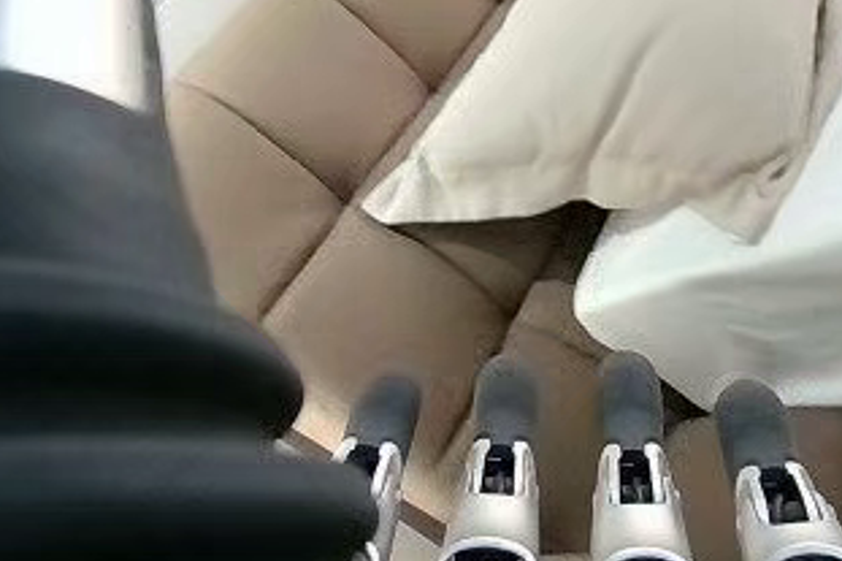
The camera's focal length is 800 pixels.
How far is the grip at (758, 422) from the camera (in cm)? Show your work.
Real span ≈ 1.2 cm
Edges: (719, 432), (785, 416)
Span in the image = √((785 - 719)² + (432 - 416)²) = 68 px
Depth = focal length × real span / span in the image = 800 × 1.2 / 68 = 14.1 cm
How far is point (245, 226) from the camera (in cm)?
73.7
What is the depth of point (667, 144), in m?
0.696
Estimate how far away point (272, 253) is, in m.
0.739
